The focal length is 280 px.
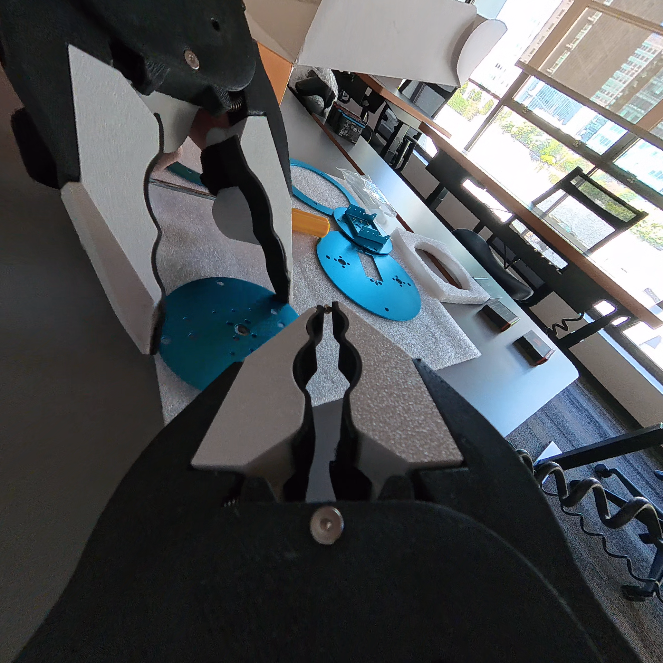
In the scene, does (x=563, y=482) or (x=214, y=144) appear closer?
(x=214, y=144)

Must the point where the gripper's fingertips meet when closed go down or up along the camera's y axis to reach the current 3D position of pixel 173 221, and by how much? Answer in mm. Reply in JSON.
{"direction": "up", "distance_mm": 60}

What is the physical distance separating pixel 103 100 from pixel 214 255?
97 millimetres

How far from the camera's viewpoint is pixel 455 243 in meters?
0.520

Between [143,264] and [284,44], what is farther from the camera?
[284,44]

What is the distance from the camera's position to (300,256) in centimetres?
23.4

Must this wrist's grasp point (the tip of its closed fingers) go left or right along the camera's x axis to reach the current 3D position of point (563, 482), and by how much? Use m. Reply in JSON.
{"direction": "right", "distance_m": 0.284}

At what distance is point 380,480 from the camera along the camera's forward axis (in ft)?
0.235

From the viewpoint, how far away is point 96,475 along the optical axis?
0.313 ft

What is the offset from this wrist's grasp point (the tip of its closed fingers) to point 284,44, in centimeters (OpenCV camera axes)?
(-5.5, -33.6, 18.5)

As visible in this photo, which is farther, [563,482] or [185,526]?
[563,482]

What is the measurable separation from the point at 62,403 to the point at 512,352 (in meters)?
0.395

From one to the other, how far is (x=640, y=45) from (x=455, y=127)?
1528mm

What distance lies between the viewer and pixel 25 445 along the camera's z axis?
0.092 m

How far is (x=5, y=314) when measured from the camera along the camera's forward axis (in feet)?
0.364

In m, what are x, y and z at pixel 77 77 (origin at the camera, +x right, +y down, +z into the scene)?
(-0.078, -0.078, 0.086)

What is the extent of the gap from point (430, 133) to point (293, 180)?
129.1 centimetres

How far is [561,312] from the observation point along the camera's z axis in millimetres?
2461

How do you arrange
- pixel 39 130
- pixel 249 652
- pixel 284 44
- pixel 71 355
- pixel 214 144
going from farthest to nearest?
pixel 284 44 > pixel 214 144 > pixel 71 355 > pixel 39 130 > pixel 249 652

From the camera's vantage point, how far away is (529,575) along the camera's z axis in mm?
44

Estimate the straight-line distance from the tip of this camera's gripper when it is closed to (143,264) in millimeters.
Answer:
85

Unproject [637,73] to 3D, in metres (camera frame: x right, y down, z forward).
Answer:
(2.471, -2.086, 2.245)

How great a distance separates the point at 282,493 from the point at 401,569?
0.285ft

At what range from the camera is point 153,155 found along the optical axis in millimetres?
104

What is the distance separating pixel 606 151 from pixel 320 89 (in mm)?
3173

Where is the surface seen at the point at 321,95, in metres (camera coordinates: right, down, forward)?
(-0.023, -0.552, 0.650)

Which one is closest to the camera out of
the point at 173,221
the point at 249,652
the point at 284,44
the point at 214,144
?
the point at 249,652
